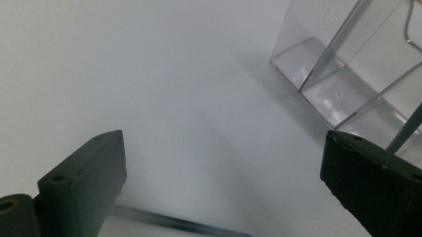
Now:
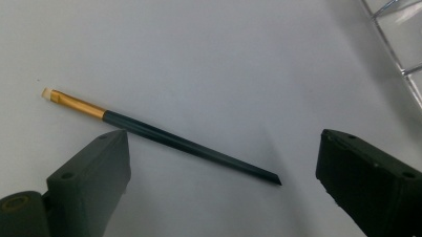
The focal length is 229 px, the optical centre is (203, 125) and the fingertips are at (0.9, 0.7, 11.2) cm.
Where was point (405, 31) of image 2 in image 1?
[323, 99]
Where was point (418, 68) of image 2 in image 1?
[341, 124]
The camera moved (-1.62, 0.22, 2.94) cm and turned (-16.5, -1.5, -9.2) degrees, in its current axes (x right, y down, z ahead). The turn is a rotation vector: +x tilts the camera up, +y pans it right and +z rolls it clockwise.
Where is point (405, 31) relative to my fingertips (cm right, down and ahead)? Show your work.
In image 1: (323, 99)
Lens distortion: small
Without the rotation = (323, 99) rotated by (16.5, 1.5, 9.2) degrees = (347, 50)
Shift in x = 347 - 405 = -58 px
Pixels from centre = 347 - 203 = 144 px
Depth = (focal length · move right - pixels from centre · move ahead) / shift = (229 · (-1.62) - 144 · 2.94) / (-58) = (-370.98 - 423.36) / (-58) = -794.34 / (-58) = 13.7 cm
Right of the camera = (x - centre x) · depth / focal length = (405 - 203) · 13.7 / 229 = 12.1 cm
Down from the camera = (y - centre y) · depth / focal length = (31 - 125) · 13.7 / 229 = -5.6 cm
Offset = (right, down, depth) - fingertips = (12.1, -5.6, 13.7) - (0.9, 0.7, 11.2) = (11.2, -6.3, 2.5) cm
Between the fingers? no
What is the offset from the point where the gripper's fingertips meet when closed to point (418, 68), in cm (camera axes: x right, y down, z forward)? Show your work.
In image 1: (341, 124)
Lens distortion: small
Without the rotation = (341, 124) rotated by (16.5, 1.5, 9.2) degrees = (357, 80)
Shift in x = 357 - 418 = -61 px
Pixels from centre = 357 - 203 = 154 px
Depth = (focal length · move right - pixels from centre · move ahead) / shift = (229 · (-1.62) - 154 · 2.94) / (-61) = (-370.98 - 452.76) / (-61) = -823.74 / (-61) = 13.5 cm
Right of the camera = (x - centre x) · depth / focal length = (418 - 203) · 13.5 / 229 = 12.7 cm
Down from the camera = (y - centre y) · depth / focal length = (68 - 125) · 13.5 / 229 = -3.4 cm
Offset = (right, down, depth) - fingertips = (12.7, -3.4, 13.5) - (0.9, 0.7, 11.2) = (11.8, -4.1, 2.3) cm
Between the fingers? no
